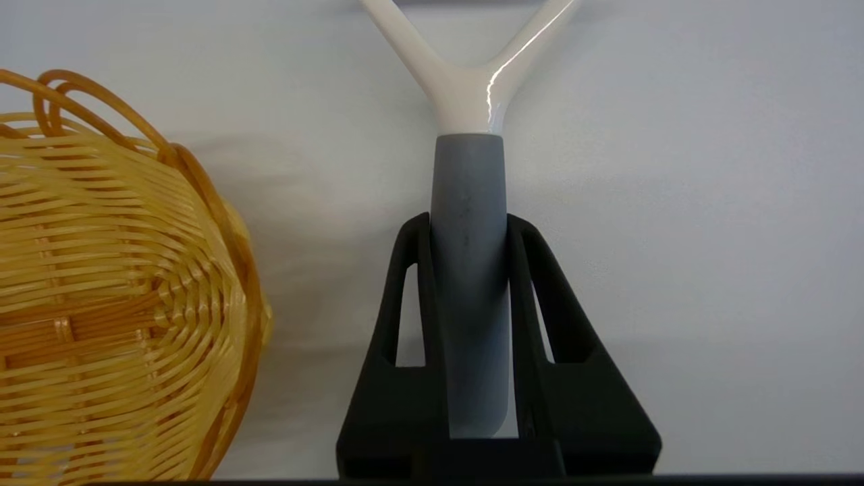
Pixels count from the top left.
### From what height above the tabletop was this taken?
145 mm

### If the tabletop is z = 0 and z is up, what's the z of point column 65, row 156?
32 mm

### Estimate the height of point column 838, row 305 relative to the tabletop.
0 mm

